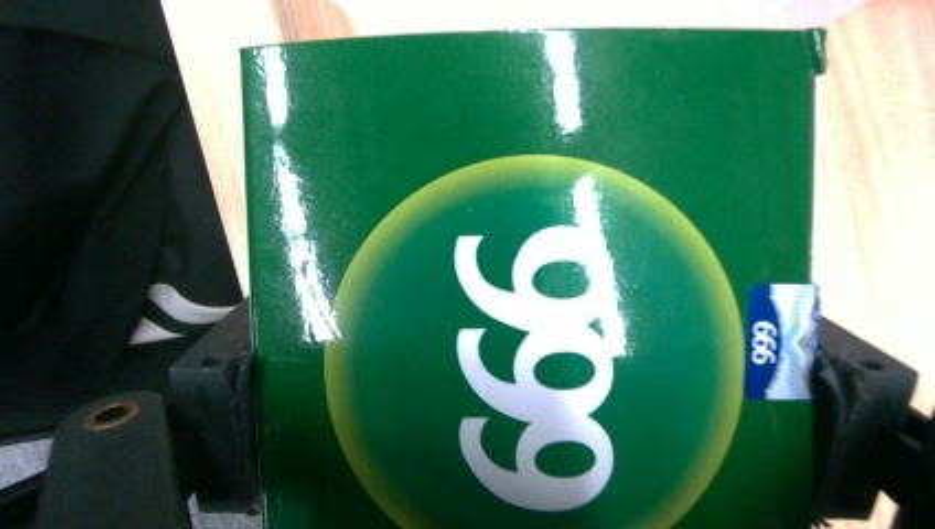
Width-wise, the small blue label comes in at 1 centimetre.
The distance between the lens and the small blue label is 7 centimetres.
